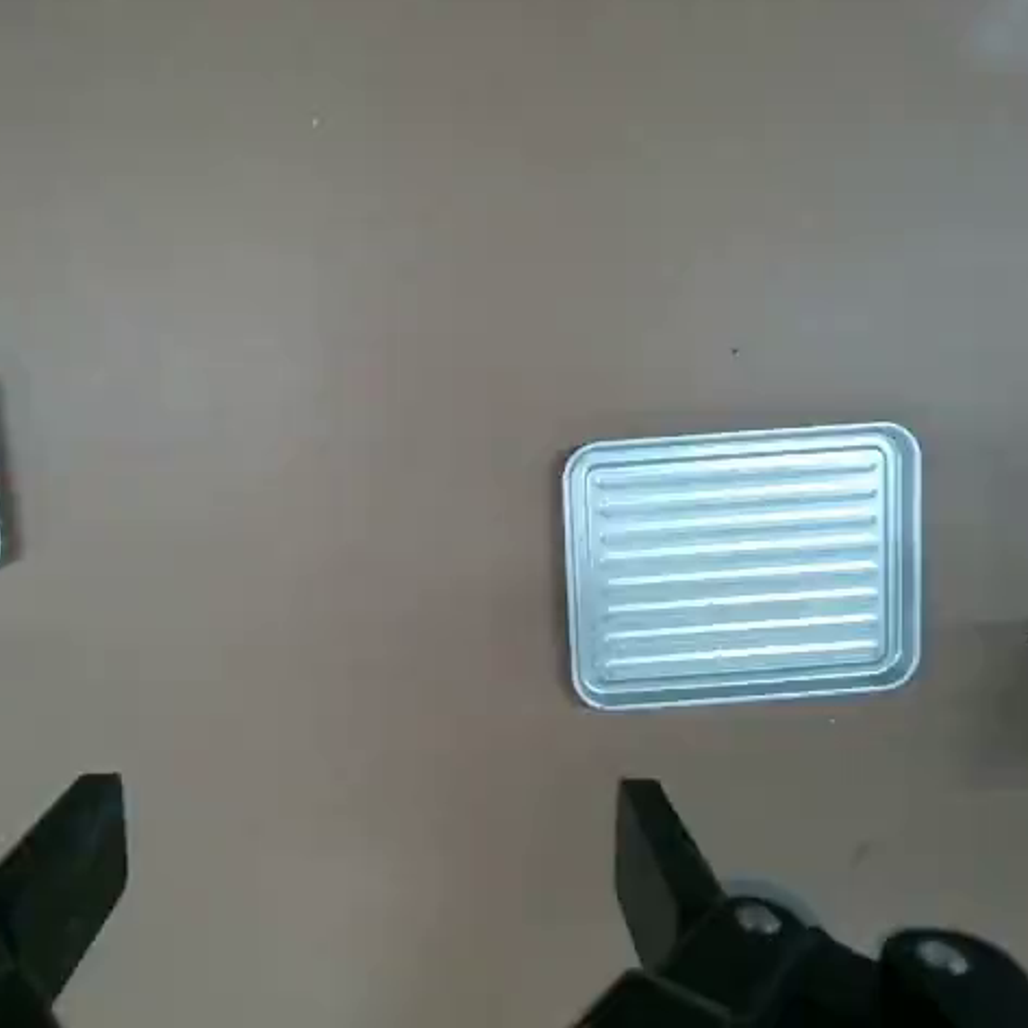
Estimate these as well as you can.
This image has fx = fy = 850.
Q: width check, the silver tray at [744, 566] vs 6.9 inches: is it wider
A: Yes.
